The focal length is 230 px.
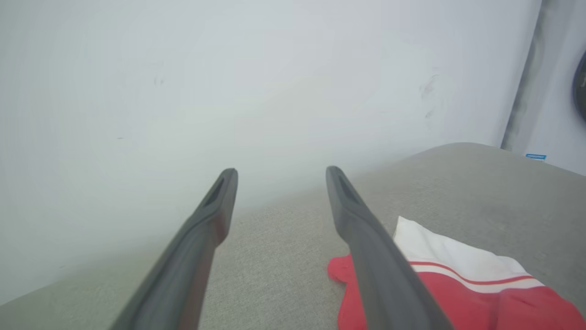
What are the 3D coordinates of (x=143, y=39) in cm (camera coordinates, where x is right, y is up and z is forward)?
(-28.3, 22.1, 40.9)

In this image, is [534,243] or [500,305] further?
[534,243]

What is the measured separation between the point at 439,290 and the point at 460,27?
81.1 centimetres

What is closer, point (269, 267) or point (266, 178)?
point (269, 267)

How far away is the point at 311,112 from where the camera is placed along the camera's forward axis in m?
0.59

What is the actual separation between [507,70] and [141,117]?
1.24 metres

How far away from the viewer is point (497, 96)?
0.87 m

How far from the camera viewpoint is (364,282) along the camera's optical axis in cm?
6.5

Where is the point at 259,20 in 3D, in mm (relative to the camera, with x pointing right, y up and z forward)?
(-71, 289, 471)

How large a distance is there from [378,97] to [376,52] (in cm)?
12.1

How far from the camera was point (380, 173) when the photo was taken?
0.53 metres

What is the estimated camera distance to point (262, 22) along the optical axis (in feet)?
1.55

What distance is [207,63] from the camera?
462 mm

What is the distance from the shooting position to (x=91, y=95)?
0.41m

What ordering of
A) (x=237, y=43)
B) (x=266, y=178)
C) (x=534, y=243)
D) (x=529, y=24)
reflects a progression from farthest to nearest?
(x=529, y=24) → (x=266, y=178) → (x=237, y=43) → (x=534, y=243)

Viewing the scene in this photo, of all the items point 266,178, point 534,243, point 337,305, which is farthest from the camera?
point 266,178

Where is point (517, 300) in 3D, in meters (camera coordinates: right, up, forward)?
(0.207, -0.134, 0.191)

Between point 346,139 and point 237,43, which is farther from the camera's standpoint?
point 346,139

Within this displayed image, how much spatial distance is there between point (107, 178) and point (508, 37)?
132.4 cm

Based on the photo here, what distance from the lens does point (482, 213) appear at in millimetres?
362

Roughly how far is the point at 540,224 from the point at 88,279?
71.3 cm

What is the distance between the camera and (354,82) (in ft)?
1.98

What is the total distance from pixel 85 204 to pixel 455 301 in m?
0.66
